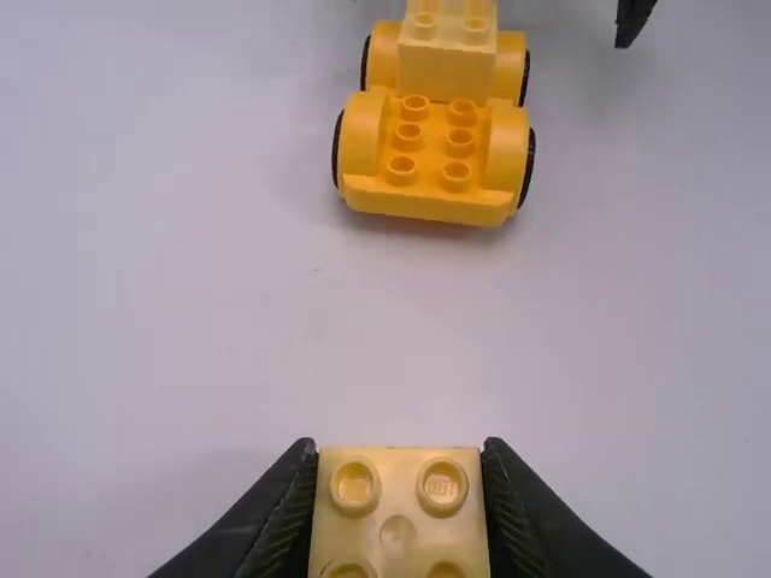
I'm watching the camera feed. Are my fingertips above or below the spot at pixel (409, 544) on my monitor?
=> above
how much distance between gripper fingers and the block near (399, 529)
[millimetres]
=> 13mm
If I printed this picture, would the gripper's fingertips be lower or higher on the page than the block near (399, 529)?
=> higher
